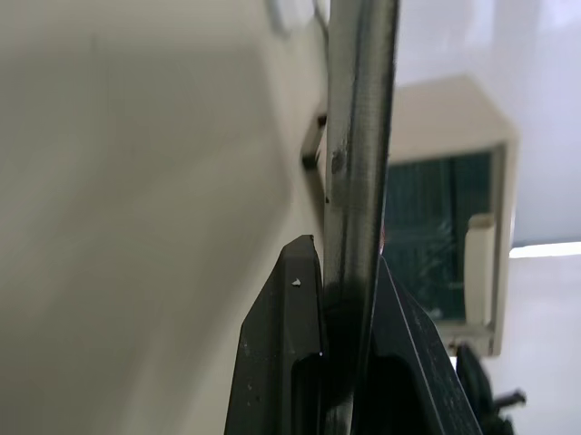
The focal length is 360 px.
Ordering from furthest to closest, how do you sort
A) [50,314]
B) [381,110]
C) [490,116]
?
[490,116], [50,314], [381,110]

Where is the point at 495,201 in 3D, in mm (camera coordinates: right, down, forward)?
(183, -16, 319)

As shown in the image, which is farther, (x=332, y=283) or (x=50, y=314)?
(x=50, y=314)

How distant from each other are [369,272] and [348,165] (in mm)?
18

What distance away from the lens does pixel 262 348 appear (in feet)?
0.21

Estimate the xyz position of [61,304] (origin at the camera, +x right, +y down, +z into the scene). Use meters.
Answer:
(-0.064, 0.024, 0.099)

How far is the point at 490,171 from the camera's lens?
0.31m

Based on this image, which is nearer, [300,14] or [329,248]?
[329,248]

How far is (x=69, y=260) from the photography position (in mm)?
103

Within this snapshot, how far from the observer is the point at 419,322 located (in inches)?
2.70

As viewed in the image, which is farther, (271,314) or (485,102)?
(485,102)

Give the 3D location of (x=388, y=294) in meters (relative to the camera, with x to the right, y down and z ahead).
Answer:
(0.020, 0.015, 0.073)

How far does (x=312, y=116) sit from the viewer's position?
17.00 inches

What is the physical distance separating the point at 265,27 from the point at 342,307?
298 millimetres

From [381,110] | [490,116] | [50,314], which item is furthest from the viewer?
[490,116]

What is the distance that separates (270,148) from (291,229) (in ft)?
0.24

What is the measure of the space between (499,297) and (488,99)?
208mm

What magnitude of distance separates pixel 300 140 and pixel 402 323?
31.4 centimetres

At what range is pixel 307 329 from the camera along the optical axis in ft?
0.21

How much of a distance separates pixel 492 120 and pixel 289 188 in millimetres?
184

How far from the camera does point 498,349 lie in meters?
0.44

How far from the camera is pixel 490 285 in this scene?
0.37 meters

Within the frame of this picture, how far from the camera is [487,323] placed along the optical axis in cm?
41.6
